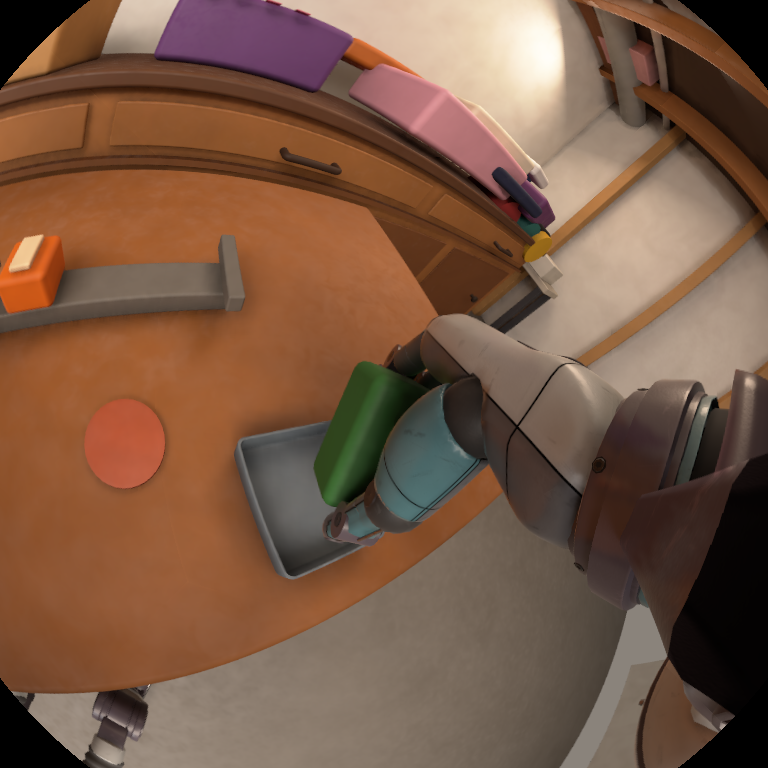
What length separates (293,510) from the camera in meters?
0.254

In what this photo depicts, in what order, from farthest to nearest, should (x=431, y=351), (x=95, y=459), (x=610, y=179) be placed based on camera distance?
(x=610, y=179), (x=95, y=459), (x=431, y=351)

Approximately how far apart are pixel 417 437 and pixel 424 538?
28.2cm

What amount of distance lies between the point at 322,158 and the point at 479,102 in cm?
162.6

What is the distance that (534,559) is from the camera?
153.5 centimetres

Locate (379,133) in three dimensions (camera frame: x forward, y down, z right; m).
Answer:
(0.663, -0.769, -0.014)

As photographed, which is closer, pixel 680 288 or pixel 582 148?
pixel 680 288

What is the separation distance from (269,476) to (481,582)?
1500 mm

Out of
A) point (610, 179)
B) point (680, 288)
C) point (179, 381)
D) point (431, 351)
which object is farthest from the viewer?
point (610, 179)

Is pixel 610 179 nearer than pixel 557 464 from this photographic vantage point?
No

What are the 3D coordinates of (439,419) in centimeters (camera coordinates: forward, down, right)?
(9.7, 1.2, 1.9)

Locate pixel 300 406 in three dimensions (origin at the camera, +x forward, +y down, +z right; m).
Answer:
(0.321, 0.026, -0.095)

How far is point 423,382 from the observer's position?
0.207m

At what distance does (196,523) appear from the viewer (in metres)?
0.198

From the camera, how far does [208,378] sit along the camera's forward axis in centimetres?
27.0

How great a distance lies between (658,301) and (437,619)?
2.552 metres

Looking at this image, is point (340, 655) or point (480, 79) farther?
point (480, 79)

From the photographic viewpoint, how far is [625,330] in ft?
5.616

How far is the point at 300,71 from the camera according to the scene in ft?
1.761

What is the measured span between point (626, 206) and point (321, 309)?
2.813 metres

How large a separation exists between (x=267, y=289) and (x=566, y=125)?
3072 millimetres

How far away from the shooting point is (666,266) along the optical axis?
1.415 m

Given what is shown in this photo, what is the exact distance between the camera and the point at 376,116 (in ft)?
3.780
